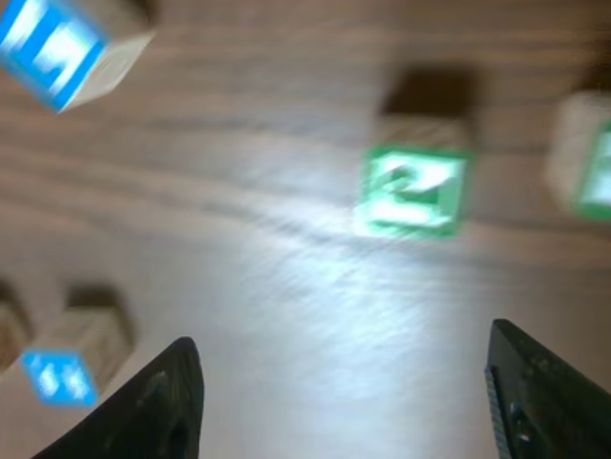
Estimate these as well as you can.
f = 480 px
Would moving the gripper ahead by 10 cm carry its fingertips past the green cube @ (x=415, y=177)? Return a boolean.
True
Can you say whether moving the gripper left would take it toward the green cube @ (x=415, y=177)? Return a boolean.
False
